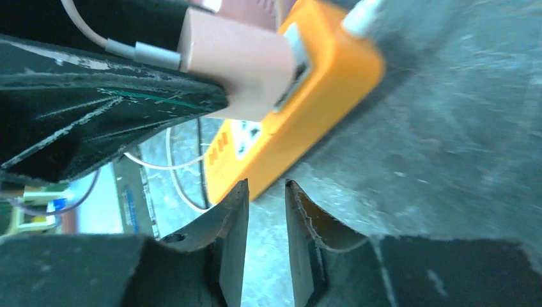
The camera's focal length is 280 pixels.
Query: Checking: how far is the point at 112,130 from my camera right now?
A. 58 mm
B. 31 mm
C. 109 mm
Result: C. 109 mm
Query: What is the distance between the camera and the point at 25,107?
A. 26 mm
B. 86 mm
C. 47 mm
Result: B. 86 mm
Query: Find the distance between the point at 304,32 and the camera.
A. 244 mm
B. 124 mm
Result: B. 124 mm
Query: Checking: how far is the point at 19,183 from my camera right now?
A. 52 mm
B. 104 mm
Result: B. 104 mm
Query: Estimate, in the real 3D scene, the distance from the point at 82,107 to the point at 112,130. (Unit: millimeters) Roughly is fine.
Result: 19 mm
